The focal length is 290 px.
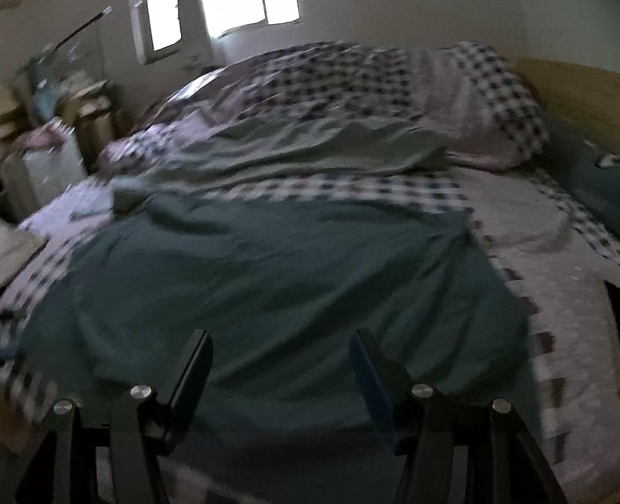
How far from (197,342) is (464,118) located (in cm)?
80.7

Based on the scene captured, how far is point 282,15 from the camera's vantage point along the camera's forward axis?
108.9cm

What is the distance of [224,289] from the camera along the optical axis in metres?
0.241

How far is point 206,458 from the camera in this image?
137 millimetres

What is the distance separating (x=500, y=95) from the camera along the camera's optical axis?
0.537 m

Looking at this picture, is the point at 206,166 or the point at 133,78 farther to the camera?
the point at 133,78

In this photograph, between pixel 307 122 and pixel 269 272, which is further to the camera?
pixel 307 122

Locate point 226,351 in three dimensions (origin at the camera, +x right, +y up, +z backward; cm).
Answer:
(-6.0, -7.3, -19.4)

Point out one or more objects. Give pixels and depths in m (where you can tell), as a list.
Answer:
- dark teal garment [279,263]: 0.261 m
- pale grey-green garment [311,146]: 0.589 m
- wooden headboard [590,95]

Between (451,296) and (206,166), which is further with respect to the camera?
(206,166)

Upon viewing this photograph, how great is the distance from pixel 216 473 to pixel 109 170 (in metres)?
0.986

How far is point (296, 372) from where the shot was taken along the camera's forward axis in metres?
0.177

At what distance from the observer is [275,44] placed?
1.113 meters

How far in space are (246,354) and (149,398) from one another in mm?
131

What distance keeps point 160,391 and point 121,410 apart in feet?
0.046

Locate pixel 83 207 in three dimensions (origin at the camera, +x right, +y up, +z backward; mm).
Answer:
(-575, 120, -558)

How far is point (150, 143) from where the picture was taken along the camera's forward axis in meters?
0.769

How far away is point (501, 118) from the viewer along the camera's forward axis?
54.0cm
